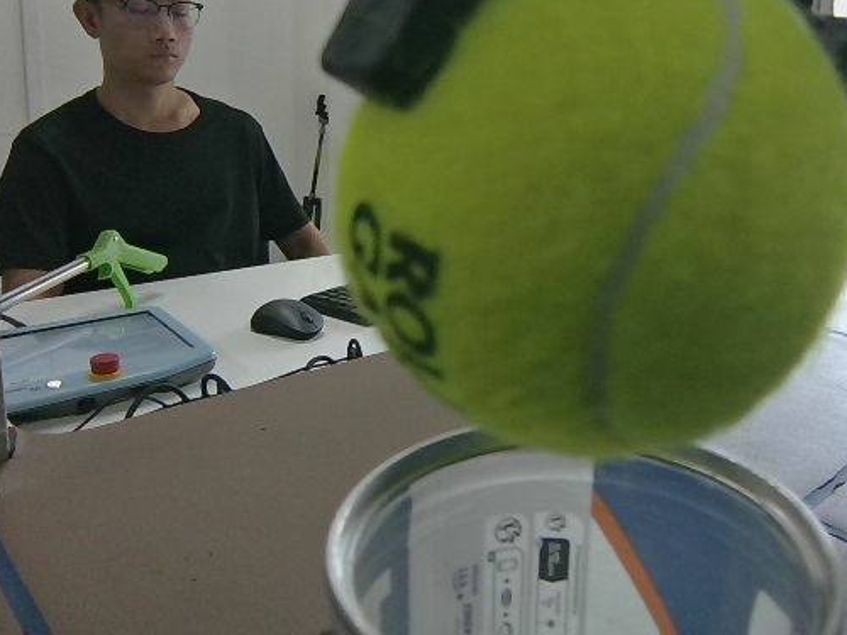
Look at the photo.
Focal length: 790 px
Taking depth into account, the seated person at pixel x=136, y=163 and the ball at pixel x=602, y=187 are 57.9 inches apart.
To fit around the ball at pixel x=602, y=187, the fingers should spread 2.5 inches.
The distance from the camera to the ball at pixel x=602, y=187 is 3.2 inches.
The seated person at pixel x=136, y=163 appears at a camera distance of 54.6 inches.
